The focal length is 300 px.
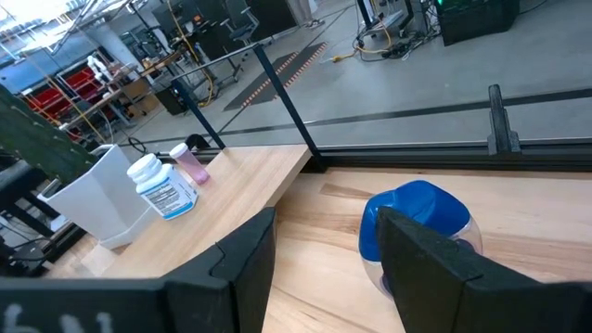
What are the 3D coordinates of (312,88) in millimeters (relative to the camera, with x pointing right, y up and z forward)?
(165, 791, 3074)

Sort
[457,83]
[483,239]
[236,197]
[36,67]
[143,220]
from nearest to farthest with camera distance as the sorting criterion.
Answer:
[483,239], [236,197], [143,220], [457,83], [36,67]

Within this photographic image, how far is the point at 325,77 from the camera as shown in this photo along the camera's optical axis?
10.344ft

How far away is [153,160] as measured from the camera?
0.377m

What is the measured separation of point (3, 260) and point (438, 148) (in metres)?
0.781

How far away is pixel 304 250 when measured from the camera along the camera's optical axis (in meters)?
0.311

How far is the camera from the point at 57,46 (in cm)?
353.3

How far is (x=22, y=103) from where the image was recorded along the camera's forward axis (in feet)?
1.447

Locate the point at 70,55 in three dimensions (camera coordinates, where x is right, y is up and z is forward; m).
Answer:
(-2.746, 1.353, 3.673)

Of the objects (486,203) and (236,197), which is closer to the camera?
(486,203)

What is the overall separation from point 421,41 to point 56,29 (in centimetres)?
405.5

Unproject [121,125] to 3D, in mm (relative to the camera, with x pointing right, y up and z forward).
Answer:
(-2643, 616, 4565)

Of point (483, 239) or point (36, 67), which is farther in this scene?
point (36, 67)

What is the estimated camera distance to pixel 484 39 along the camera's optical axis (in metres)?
2.172

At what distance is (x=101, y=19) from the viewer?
3.683m

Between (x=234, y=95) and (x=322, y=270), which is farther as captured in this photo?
(x=234, y=95)

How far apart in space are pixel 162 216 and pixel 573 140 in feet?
1.472

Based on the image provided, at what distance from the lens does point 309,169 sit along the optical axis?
1.393ft

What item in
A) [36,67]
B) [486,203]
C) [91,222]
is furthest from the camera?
[36,67]

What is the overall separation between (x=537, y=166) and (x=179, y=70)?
4511mm

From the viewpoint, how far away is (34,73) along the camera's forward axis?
3.536m

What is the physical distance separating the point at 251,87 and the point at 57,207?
380.3 cm

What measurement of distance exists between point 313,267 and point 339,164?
14.9cm
